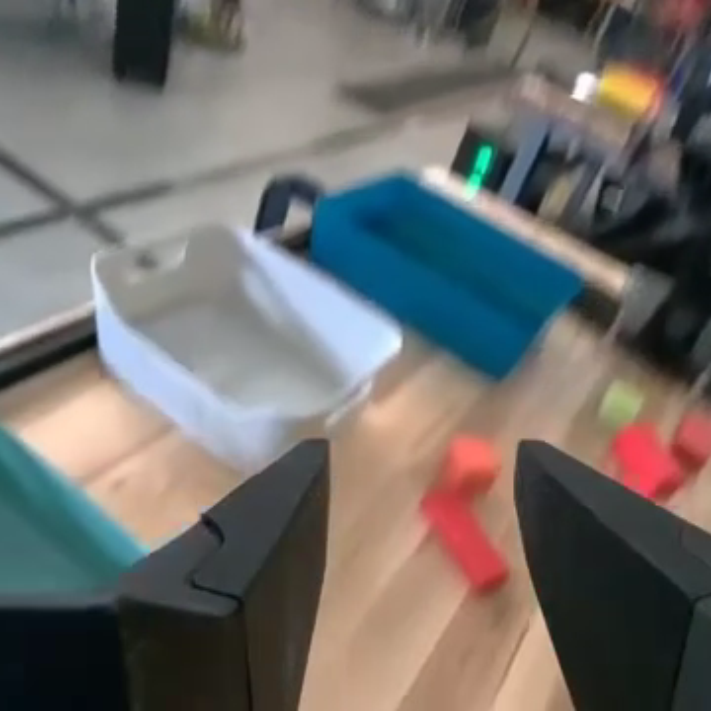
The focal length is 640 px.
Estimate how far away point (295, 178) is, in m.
0.704
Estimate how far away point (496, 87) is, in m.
5.094
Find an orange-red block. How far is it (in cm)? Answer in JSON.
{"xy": [447, 514], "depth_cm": 44.6}
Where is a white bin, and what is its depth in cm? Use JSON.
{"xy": [241, 342], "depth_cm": 52.6}
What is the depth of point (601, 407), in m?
0.596
